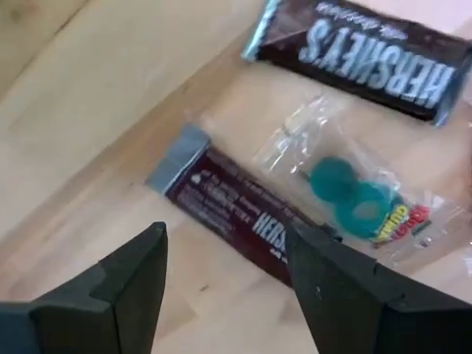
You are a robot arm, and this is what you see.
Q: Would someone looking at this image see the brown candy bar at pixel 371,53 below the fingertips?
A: No.
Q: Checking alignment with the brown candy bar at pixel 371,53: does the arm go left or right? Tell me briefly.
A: Confirmed: right.
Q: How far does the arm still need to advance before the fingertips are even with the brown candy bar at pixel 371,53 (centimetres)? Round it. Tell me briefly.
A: Still 2 cm.
